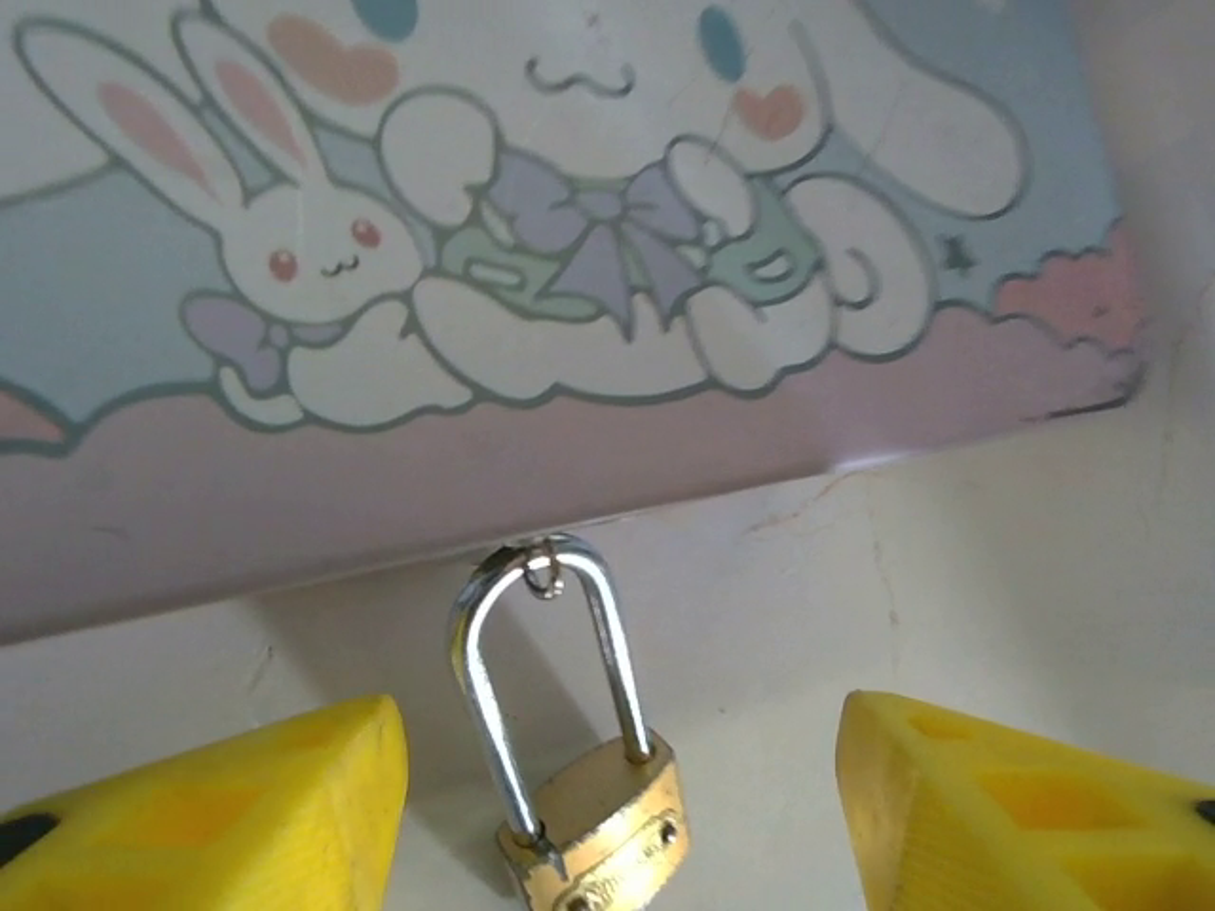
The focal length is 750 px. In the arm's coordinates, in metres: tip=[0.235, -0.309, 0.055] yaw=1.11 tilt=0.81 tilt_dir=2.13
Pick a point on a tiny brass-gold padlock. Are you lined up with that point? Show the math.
Tiny brass-gold padlock: at (593, 839)
Going straight down, the gripper lands at: (510, 703)
Offset right in the image: about 0.005 m
Offset up in the image: about -0.017 m
Image right, in the arm's axes = (cos(yaw), sin(yaw)) = (cos(1.11), sin(1.11)) = (0.445, 0.896)
Image up, in the arm's axes = (-sin(yaw), cos(yaw)) = (-0.896, 0.445)
Move = offset right * image right + offset up * image up = 0.005 * (0.445, 0.896) + (-0.017) * (-0.896, 0.445) = (0.017, -0.003) m
Goal = tip + move = (0.235, -0.309) + (0.017, -0.003) = (0.252, -0.312) m
Distance to move = sqrt(0.017^2 + (-0.003)^2) = 0.017 m
Lined up (within 0.02 m)? 0.017 < 0.02, so yes
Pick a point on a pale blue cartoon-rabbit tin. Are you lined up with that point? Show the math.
Pale blue cartoon-rabbit tin: at (572, 285)
Going straight down, the gripper lands at: (510, 703)
Offset right in the image: about -0.023 m, ignoring height (the point only appears right of the landing spot because of the viewpoint)
Offset up in the image: about 0.041 m
Image right, in the arm's axes = (cos(yaw), sin(yaw)) = (cos(1.11), sin(1.11)) = (0.445, 0.896)
Image up, in the arm's axes = (-sin(yaw), cos(yaw)) = (-0.896, 0.445)
Move = offset right * image right + offset up * image up = -0.023 * (0.445, 0.896) + 0.041 * (-0.896, 0.445) = (-0.047, -0.002) m
Goal = tip + move = (0.235, -0.309) + (-0.047, -0.002) = (0.188, -0.311) m
Distance to move = sqrt((-0.047)^2 + (-0.002)^2) = 0.047 m
Lined up (within 0.02 m)? 0.047 >= 0.02, so no
